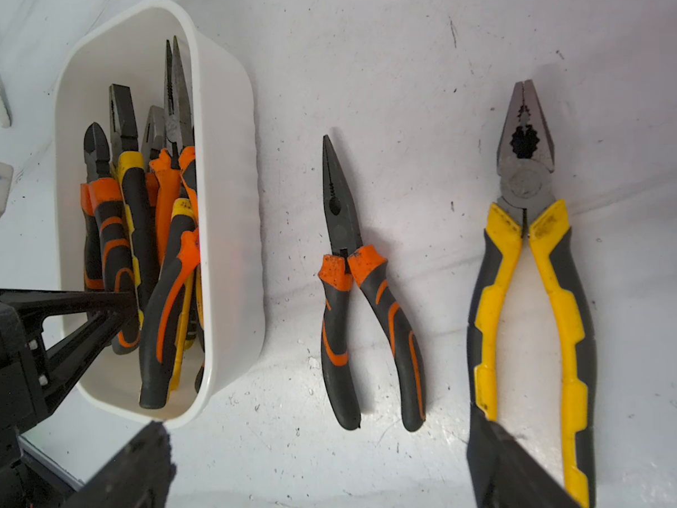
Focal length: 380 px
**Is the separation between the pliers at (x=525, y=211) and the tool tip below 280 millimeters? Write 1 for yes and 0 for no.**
1

